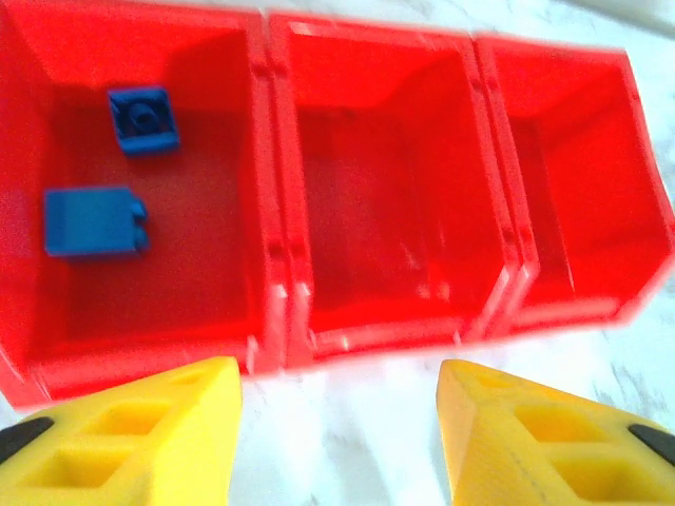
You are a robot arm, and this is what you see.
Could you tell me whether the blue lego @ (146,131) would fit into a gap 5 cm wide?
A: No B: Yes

B

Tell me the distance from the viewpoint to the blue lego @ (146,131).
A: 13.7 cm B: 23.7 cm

B

